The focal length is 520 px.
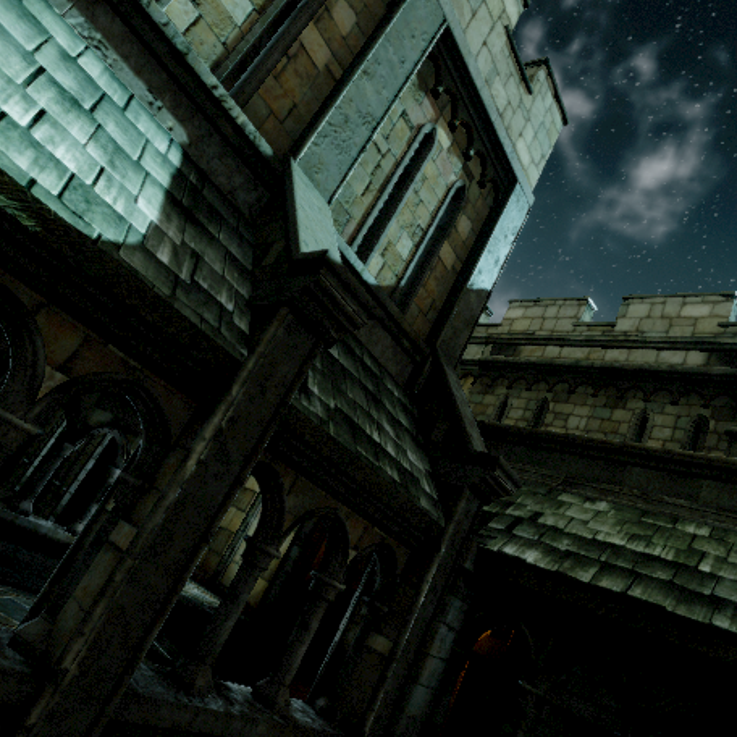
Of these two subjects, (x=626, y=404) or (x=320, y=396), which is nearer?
(x=320, y=396)

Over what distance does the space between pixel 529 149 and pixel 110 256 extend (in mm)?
7842

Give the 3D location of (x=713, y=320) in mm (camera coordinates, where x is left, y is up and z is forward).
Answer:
(-7148, 947, 10801)

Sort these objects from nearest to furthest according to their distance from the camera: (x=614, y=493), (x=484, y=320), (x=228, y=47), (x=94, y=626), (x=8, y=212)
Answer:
1. (x=8, y=212)
2. (x=94, y=626)
3. (x=228, y=47)
4. (x=614, y=493)
5. (x=484, y=320)

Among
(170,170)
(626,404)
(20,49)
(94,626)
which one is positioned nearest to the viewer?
(94,626)

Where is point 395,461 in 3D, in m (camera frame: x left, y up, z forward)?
(-0.28, -1.00, 5.43)

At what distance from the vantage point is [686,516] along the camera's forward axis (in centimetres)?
590

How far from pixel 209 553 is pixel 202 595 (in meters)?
2.21

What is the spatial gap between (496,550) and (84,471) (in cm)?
1027

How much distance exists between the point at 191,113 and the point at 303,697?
9.74 metres

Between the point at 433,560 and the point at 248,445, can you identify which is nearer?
the point at 248,445

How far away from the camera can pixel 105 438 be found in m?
12.4

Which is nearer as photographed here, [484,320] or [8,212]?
[8,212]

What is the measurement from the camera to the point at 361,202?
21.7 ft

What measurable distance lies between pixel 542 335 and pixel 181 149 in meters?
10.2

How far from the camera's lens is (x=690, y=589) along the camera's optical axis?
4767 mm

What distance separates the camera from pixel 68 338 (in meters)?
3.25

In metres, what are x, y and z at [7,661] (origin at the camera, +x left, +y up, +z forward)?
(2.15, -1.75, 2.96)

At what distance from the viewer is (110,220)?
3.28 meters

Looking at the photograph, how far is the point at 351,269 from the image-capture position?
6356 mm

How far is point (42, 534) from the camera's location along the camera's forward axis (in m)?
7.93

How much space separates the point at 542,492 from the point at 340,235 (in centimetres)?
429

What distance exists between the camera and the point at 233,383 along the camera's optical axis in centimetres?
366
